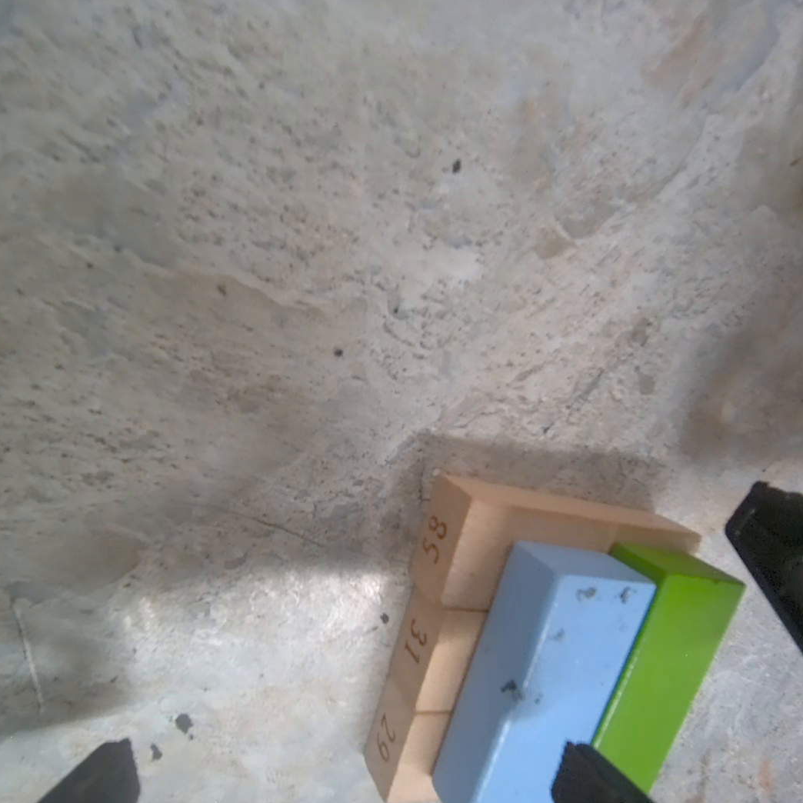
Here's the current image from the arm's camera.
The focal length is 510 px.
If you ran np.flipud on the photo, which side would the light-blue bar @ (x=571, y=603) appear on, right or left? right
If you number the objects in this photo along a horizontal line so that the tan block @ (x=407, y=734) gets a larger number than the green bar @ (x=684, y=628), do you start counting from the left or right? right
Would a block dropped immediately to the image-right of the green bar @ (x=684, y=628) crowd the space between the green bar @ (x=684, y=628) and the tan block @ (x=407, y=734)? no
If the image gets a direction arrow showing which way the light-blue bar @ (x=571, y=603) must move to reach the gripper, does it point left or right? left
